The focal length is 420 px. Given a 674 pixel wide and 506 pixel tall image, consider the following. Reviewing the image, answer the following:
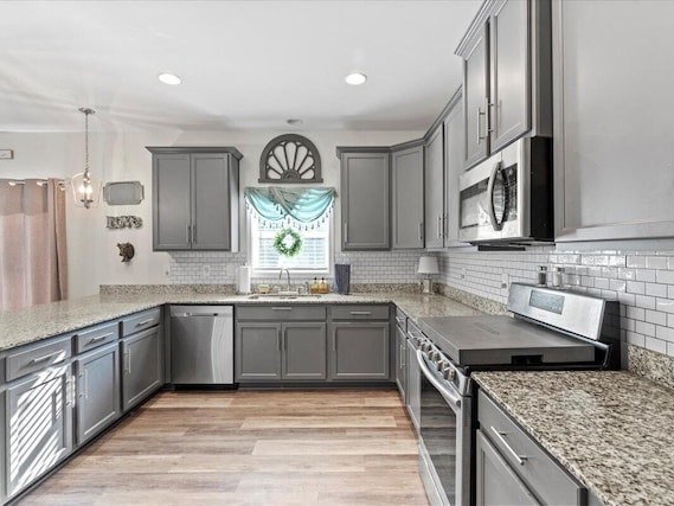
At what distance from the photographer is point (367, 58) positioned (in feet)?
9.52

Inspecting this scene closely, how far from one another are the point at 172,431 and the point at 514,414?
109 inches

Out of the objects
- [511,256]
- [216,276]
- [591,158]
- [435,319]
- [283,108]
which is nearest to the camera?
[591,158]

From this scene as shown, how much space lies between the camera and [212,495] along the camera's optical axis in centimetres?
228

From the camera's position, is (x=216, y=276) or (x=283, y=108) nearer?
(x=283, y=108)

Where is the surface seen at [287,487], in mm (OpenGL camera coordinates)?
(-283, -1336, -2364)

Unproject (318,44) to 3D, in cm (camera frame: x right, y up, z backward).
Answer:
(-12, 135, -269)

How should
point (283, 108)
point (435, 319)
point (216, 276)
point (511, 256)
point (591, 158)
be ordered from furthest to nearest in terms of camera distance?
point (216, 276)
point (283, 108)
point (511, 256)
point (435, 319)
point (591, 158)

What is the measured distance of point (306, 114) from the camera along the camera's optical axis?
4048 mm

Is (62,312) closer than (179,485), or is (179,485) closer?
(179,485)

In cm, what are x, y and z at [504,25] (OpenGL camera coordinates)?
(68, 93, -169)

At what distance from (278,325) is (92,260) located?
2293 millimetres

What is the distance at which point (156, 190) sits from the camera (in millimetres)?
4219

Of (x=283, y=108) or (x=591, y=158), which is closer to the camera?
(x=591, y=158)

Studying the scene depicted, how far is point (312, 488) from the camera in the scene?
2348mm

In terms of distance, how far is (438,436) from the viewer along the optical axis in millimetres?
1885

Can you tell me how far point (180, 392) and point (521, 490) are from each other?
3.58 metres

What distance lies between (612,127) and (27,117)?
4965 millimetres

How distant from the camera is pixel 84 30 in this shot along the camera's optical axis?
99.5 inches

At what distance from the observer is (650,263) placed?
147 cm

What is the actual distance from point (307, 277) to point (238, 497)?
2.59 m

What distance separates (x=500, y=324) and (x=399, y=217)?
2.20 m

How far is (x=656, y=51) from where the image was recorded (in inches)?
38.0
